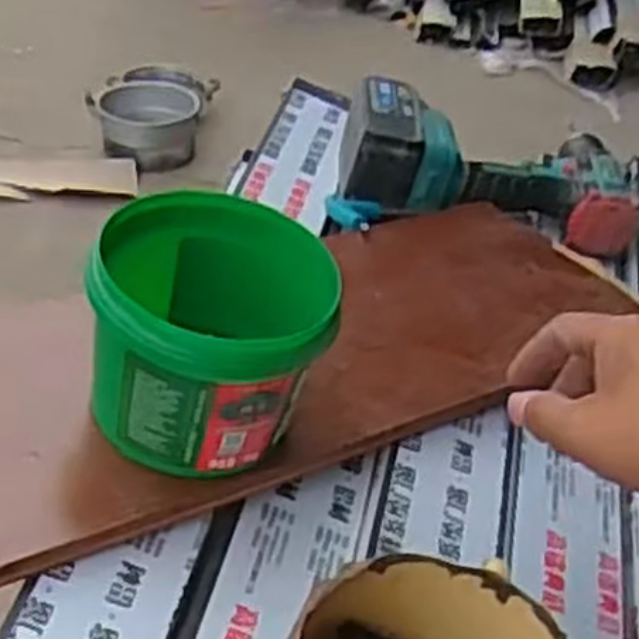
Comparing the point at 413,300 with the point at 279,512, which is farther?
the point at 413,300

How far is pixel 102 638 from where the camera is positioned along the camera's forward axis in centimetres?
50.3

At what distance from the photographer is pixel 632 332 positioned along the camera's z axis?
0.498m

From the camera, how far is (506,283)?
0.791 meters

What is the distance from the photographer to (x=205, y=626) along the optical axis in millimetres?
536

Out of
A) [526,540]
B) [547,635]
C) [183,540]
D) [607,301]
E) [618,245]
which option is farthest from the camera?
[618,245]

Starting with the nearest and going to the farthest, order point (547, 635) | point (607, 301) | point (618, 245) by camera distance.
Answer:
point (547, 635) < point (607, 301) < point (618, 245)

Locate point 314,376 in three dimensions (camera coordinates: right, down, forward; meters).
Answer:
(-0.003, 0.035, 0.649)

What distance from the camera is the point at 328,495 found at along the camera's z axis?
2.098 feet

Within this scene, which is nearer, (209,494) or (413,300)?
(209,494)

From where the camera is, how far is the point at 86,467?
0.587 metres

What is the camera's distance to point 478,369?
0.696 metres

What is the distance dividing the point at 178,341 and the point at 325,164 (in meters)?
0.443

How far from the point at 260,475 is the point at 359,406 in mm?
82

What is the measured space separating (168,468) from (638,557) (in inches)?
11.68

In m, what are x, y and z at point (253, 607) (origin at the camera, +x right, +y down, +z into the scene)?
(-0.035, 0.154, 0.556)

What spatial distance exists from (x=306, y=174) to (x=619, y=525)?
1.324 ft

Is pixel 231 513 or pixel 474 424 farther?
pixel 474 424

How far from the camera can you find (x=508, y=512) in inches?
25.62

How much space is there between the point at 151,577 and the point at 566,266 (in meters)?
0.447

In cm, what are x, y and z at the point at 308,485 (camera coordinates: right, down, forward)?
(-0.6, 10.2, 64.1)

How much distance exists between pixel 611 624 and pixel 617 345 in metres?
0.200

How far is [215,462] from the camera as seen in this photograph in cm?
56.2
